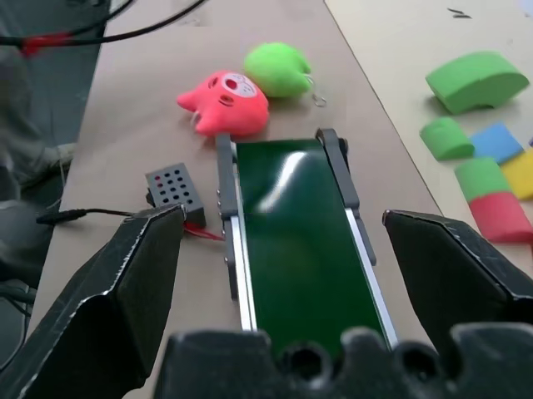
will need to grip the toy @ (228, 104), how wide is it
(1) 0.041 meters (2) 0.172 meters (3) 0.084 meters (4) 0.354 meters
(3) 0.084 meters
